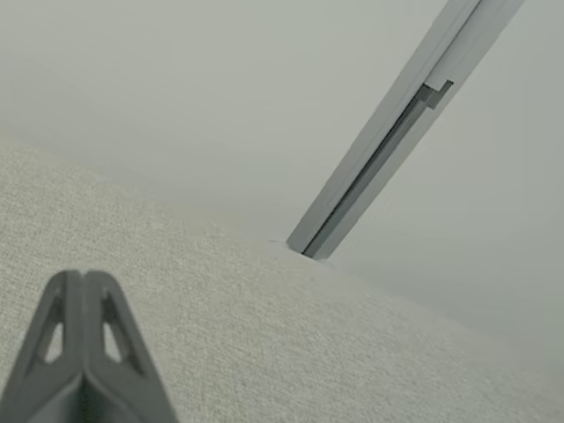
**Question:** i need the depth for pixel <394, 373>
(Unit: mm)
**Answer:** 380 mm

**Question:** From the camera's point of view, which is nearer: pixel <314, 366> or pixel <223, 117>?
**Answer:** pixel <314, 366>

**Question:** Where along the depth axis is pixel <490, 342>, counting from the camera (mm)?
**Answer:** 519 mm

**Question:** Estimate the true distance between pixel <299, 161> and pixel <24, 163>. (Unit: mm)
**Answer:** 441 mm

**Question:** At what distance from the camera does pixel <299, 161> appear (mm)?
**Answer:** 775 mm

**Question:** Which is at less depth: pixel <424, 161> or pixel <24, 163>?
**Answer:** pixel <24, 163>

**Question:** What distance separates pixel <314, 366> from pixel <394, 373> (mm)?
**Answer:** 66 mm

